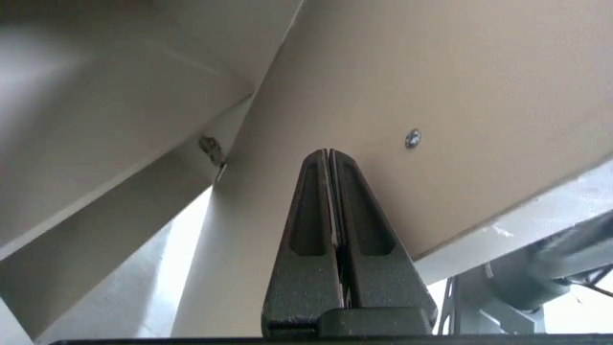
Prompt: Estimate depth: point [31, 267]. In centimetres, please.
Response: ~45.0cm

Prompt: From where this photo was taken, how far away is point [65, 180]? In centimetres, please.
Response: ~28.8cm

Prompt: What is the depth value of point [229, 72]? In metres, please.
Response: ~0.487m

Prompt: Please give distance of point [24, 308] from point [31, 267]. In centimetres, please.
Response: ~5.6cm

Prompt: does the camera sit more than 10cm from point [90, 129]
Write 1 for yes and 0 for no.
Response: 1

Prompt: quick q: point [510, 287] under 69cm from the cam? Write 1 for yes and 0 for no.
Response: 1

